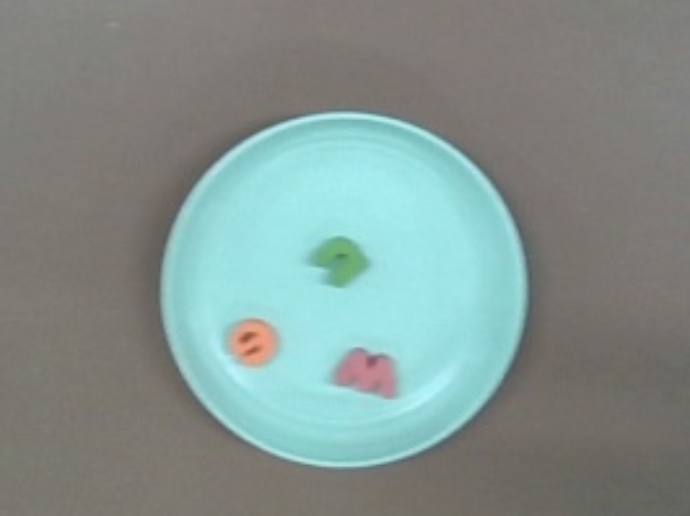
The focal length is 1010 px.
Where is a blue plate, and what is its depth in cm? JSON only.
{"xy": [346, 273], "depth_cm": 56.7}
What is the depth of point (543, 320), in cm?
57.6
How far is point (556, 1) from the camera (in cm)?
55.4
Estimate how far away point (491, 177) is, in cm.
56.7
